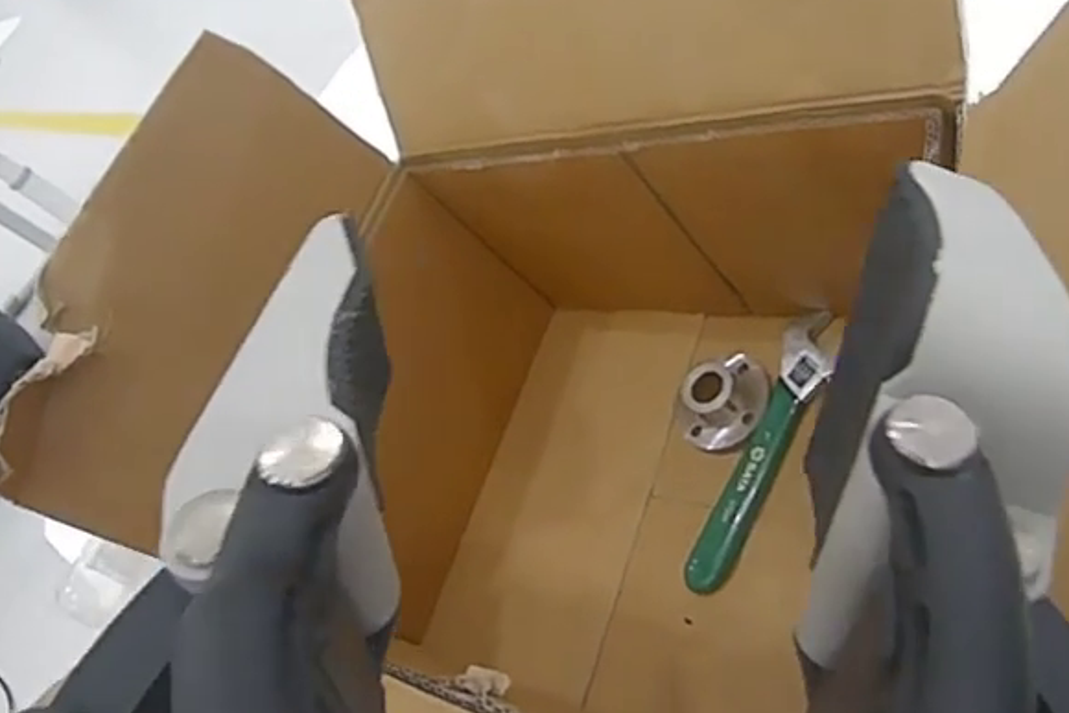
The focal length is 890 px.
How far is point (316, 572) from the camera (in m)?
0.079
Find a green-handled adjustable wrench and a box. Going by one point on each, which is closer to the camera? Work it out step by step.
Green-handled adjustable wrench: pixel (747, 487), depth ≈ 43.2 cm
Box: pixel (664, 61), depth ≈ 36.9 cm
Depths: 36.9 < 43.2
Closer to the camera: box
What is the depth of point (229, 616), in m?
0.073
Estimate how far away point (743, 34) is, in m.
0.345
